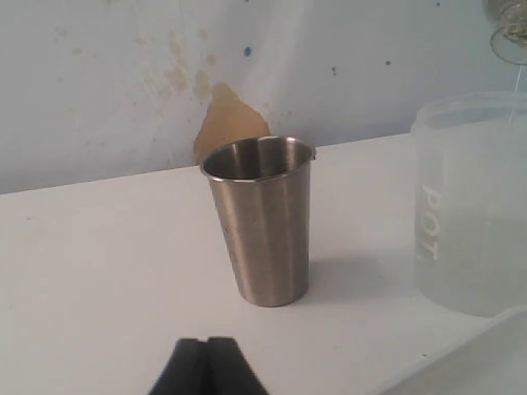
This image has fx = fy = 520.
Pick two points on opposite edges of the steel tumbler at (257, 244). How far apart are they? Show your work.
Real size ≈ 14.2 cm
Opposite edges: (257, 138), (257, 305)
Size in the image = 305 − 138 = 167 px
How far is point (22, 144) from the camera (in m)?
0.788
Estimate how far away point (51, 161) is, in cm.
80.3
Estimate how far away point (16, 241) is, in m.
0.630
